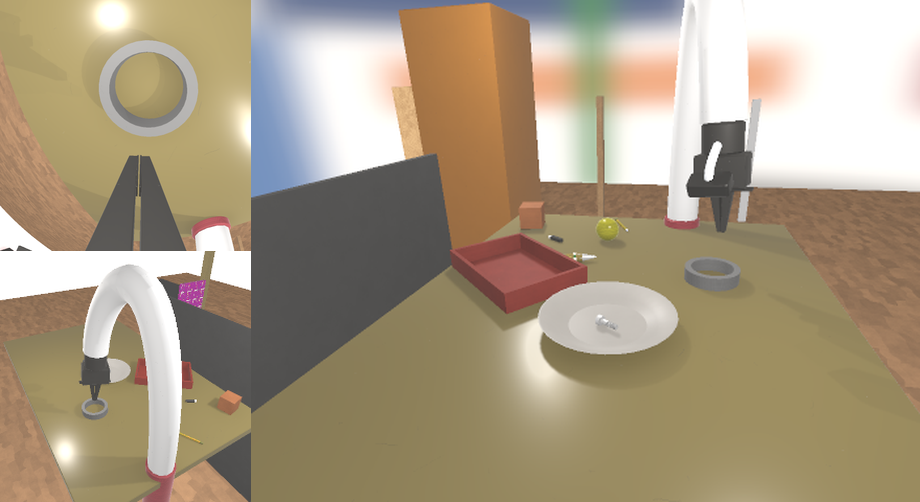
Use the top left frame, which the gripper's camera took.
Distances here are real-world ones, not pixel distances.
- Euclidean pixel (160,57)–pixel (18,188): 104.9 inches
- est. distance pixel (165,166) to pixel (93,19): 8.1 inches
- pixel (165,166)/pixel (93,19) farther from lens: pixel (165,166)
